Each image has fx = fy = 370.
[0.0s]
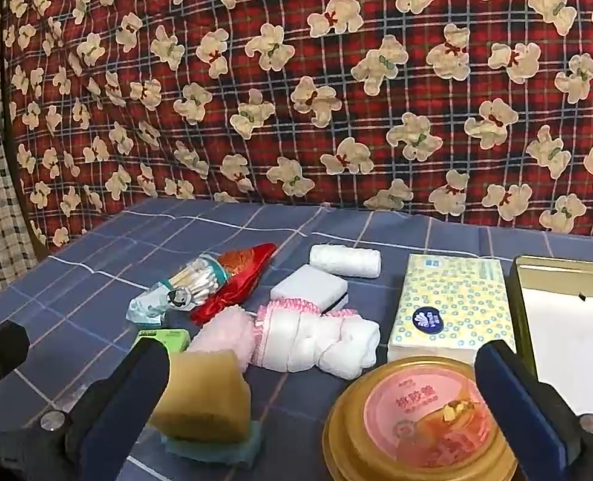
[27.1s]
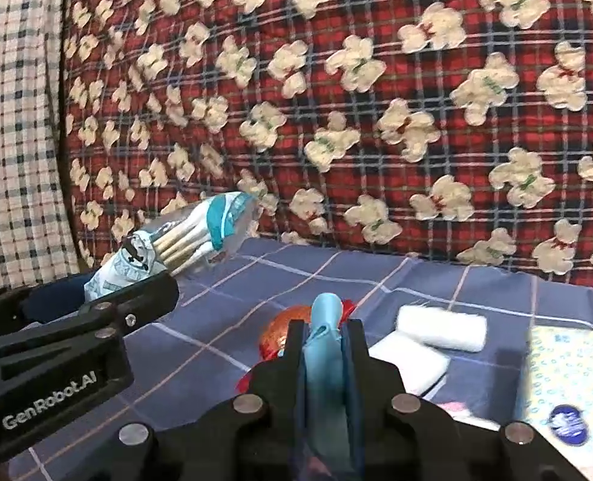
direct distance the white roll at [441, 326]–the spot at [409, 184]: 201 millimeters
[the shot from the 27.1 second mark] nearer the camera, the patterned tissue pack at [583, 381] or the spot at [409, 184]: the patterned tissue pack at [583, 381]
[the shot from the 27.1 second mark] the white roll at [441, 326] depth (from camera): 292 millimeters
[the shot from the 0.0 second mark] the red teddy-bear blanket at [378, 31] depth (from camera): 417 millimeters
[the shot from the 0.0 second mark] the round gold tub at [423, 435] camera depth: 171 millimeters
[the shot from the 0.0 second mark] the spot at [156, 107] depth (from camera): 589 millimeters
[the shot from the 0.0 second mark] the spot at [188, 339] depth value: 306 millimeters
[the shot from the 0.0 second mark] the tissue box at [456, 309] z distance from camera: 261 millimeters
